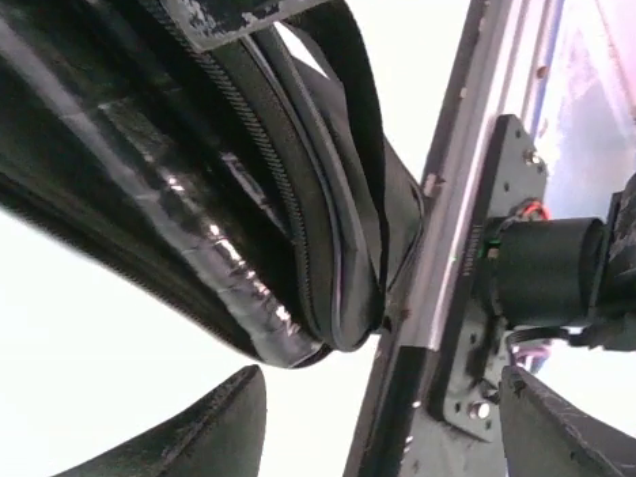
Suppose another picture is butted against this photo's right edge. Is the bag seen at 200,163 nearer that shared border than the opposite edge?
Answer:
No.
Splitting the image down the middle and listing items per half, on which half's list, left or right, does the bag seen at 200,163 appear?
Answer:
Left.
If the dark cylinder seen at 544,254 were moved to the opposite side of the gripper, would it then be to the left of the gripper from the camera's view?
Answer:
Yes.
